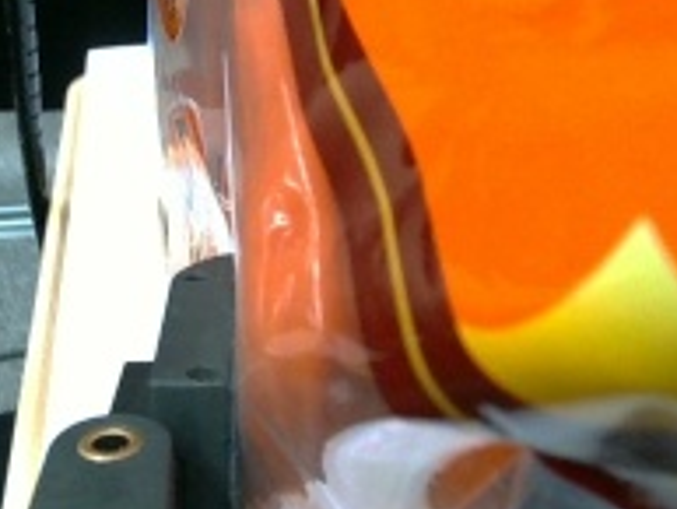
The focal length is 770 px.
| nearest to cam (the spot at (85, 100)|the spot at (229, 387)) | The spot at (229, 387) |
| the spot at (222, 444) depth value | 0.076 metres |
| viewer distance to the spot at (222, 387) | 0.077 metres |
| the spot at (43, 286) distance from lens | 0.315 metres |
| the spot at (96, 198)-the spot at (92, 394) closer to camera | The spot at (92, 394) |
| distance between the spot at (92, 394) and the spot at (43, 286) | 0.069 metres |
